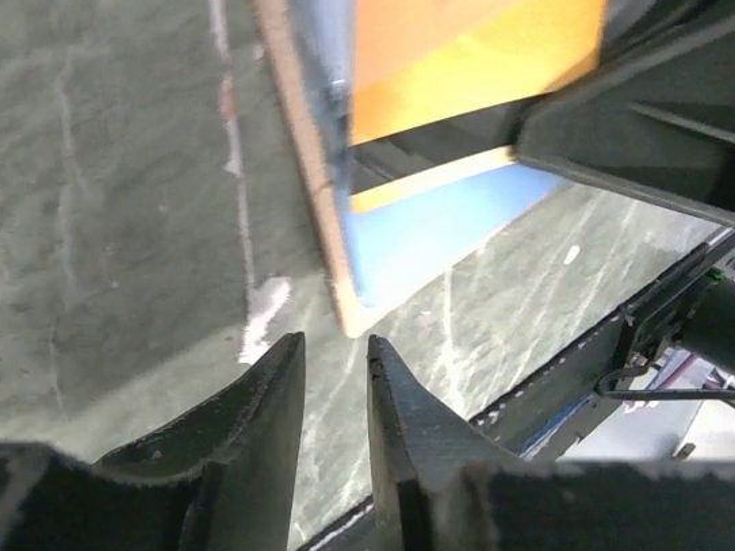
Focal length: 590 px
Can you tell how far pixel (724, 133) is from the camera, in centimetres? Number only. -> 17.4
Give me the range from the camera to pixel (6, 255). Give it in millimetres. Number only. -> 108
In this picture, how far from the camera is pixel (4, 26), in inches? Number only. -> 3.6
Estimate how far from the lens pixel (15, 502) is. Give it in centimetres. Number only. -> 3.4
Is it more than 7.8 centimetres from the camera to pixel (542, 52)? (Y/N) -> Y
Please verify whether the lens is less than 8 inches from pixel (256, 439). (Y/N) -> Y
